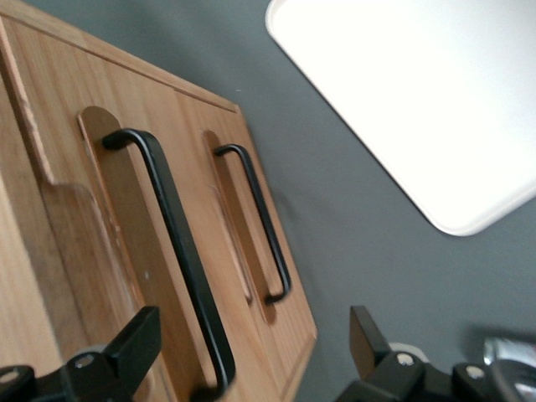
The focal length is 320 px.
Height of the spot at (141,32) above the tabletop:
0 cm
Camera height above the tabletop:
44 cm
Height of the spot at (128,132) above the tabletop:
29 cm
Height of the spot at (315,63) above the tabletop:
0 cm
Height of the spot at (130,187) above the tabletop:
28 cm
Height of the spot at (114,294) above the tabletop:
32 cm
